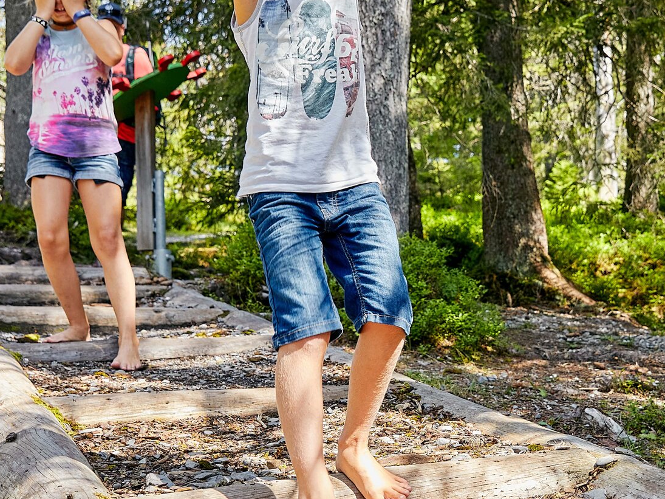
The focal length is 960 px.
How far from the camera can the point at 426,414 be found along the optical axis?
4.22 metres

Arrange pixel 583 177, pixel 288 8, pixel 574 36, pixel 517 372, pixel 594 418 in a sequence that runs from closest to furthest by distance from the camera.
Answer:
pixel 288 8
pixel 594 418
pixel 517 372
pixel 574 36
pixel 583 177

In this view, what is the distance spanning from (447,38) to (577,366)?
4.07 metres

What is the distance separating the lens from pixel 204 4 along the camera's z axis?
12051 mm

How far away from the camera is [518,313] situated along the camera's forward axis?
378 inches

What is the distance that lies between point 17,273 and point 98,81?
10.7 feet

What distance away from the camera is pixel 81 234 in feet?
32.5

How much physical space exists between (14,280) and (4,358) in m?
3.63

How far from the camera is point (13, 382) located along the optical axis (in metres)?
4.04

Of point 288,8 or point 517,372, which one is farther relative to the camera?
point 517,372

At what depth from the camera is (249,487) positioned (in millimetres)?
2920

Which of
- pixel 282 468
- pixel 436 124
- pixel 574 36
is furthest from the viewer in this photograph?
pixel 436 124

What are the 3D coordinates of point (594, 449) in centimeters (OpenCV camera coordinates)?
(94, 72, 333)

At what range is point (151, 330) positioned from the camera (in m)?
6.43

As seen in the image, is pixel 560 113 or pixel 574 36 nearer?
pixel 574 36

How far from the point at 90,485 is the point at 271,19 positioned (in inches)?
55.3

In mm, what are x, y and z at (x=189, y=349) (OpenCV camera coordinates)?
(-778, 566, 5582)

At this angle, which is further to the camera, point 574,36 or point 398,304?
point 574,36

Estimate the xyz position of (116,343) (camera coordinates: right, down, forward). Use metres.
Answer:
(-1.15, 0.52, 5.51)

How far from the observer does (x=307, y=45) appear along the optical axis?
9.39ft

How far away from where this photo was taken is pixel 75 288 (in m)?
5.58

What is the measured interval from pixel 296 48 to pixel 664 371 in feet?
14.9

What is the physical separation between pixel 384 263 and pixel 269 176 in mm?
420
